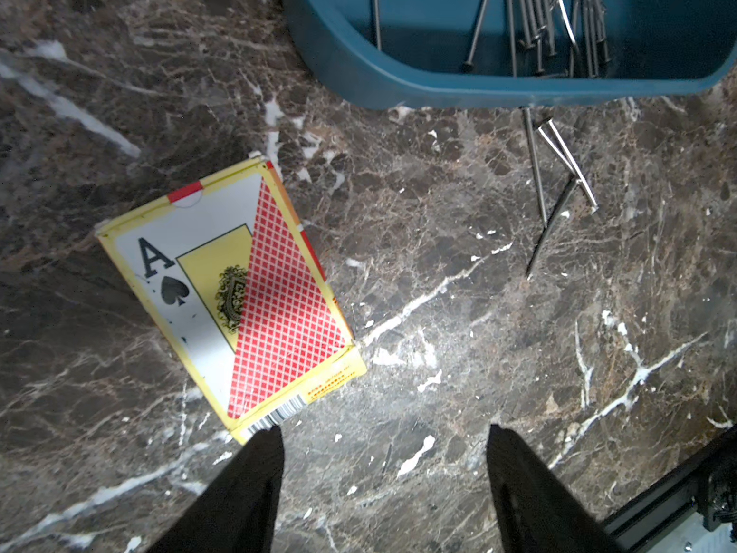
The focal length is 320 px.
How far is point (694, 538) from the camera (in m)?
0.333
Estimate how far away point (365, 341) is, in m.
0.179
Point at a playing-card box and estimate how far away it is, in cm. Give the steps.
Position in the image: (212, 255)
Opposite edges: (179, 190), (296, 411)
Size in the image = √((296 - 179)² + (411 - 190)²) = 250 px
True size ≈ 10.1 cm
Distance from the camera = focal length · true size / size in the image = 320 · 10.1 / 250 = 12.9 cm
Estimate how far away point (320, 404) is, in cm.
17.3
